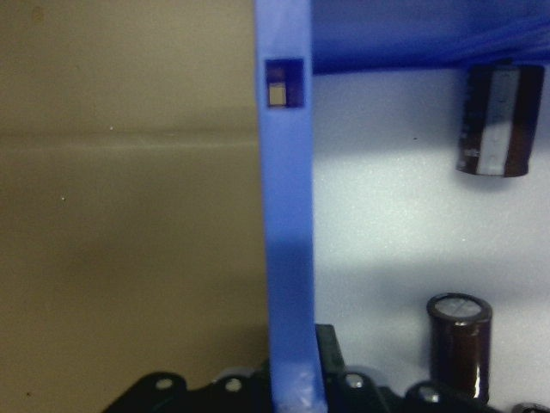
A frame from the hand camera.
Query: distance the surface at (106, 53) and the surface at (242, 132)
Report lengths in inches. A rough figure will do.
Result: 4 inches
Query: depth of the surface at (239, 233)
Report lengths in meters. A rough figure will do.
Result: 0.28 meters
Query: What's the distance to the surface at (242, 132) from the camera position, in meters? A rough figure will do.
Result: 0.27 meters
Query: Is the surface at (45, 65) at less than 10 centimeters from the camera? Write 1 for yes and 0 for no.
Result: 0
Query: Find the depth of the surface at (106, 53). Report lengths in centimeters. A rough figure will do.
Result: 25 centimeters
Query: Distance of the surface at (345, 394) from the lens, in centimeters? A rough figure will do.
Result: 11 centimeters
